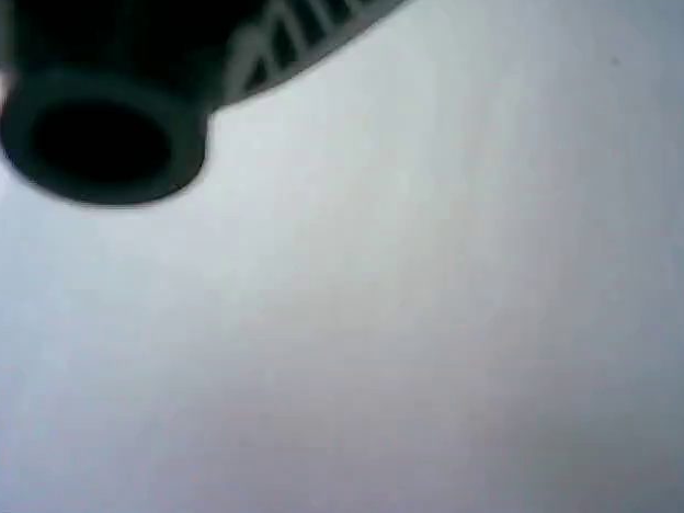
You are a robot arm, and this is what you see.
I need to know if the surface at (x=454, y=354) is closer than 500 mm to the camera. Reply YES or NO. YES
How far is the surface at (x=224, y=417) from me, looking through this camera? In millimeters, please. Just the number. 222
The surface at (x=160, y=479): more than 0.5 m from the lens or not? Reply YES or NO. NO
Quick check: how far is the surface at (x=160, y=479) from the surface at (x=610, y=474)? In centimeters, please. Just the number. 20.5
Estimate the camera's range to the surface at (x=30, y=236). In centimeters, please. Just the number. 21.2
